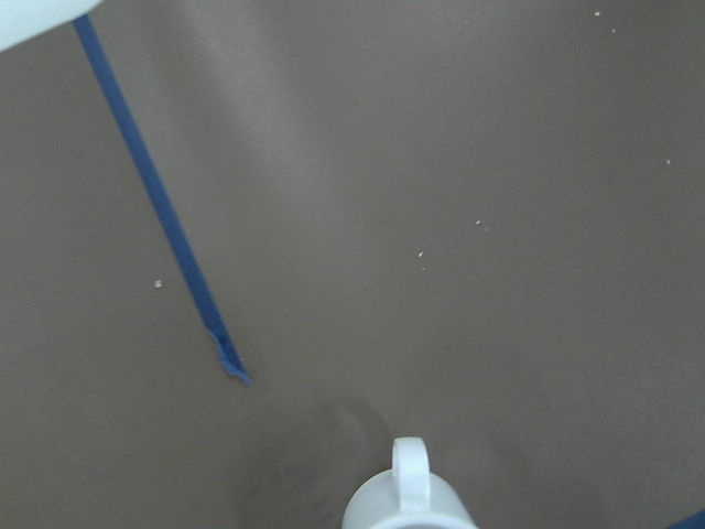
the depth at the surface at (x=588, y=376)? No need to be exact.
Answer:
28 centimetres
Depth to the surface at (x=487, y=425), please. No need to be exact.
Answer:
27 centimetres
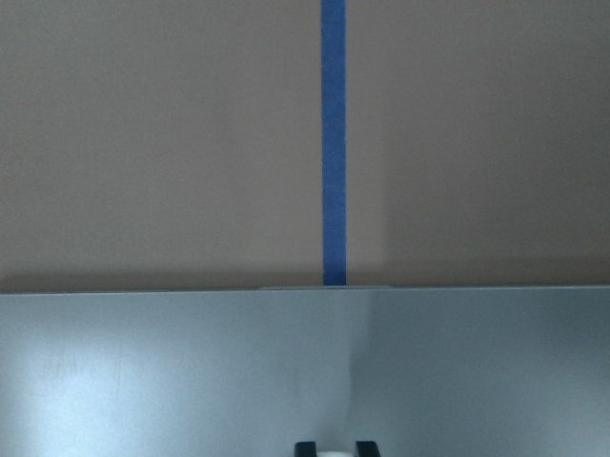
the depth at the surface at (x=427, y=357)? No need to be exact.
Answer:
18 centimetres
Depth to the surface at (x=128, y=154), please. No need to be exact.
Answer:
19 centimetres
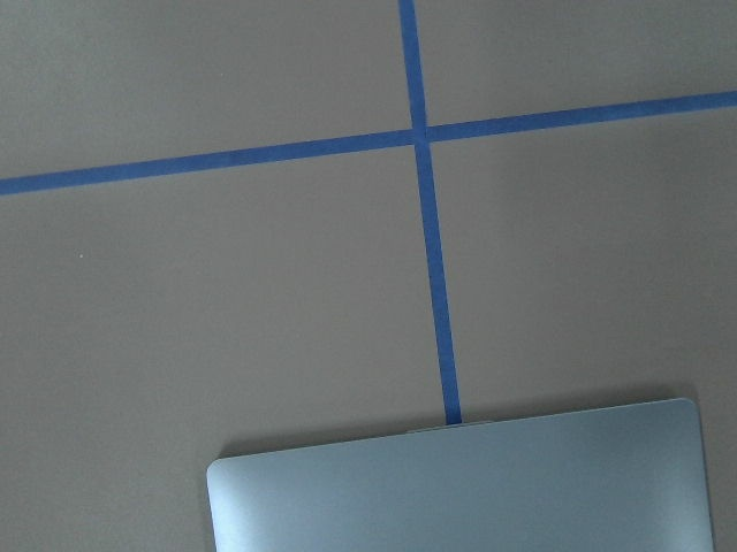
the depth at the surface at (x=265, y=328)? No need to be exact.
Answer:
34 centimetres
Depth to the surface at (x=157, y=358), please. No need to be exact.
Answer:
34 centimetres
